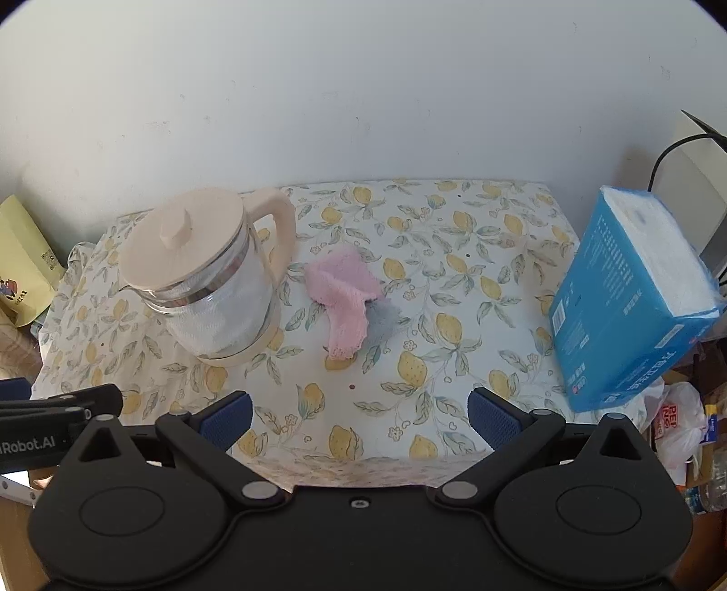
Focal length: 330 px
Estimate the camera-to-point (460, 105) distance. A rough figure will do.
49 cm
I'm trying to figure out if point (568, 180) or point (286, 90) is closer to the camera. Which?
point (286, 90)
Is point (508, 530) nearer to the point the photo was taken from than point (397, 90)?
yep
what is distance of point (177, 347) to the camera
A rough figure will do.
43 cm
